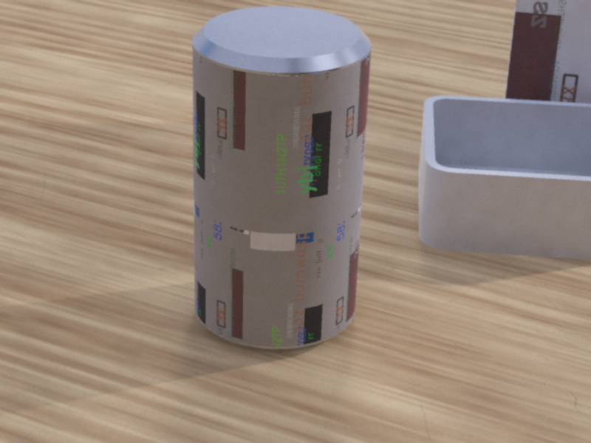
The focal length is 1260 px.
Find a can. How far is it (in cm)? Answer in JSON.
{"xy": [278, 174], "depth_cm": 45.3}
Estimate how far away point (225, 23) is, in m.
0.47
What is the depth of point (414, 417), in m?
0.46
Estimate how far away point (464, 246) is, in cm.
57.0
